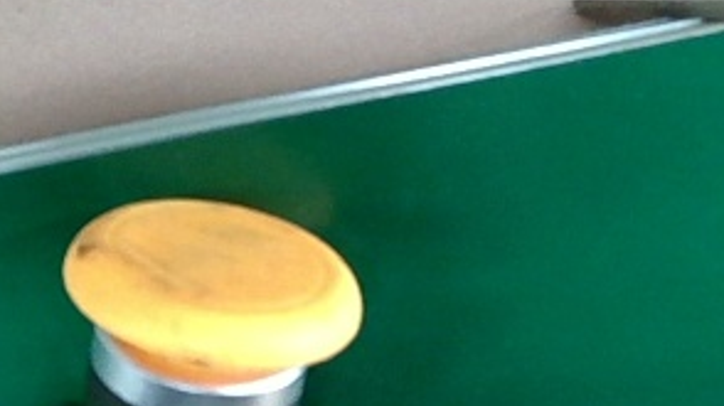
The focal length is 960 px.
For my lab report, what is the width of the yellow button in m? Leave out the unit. 0.039
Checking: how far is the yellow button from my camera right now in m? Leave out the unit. 0.123
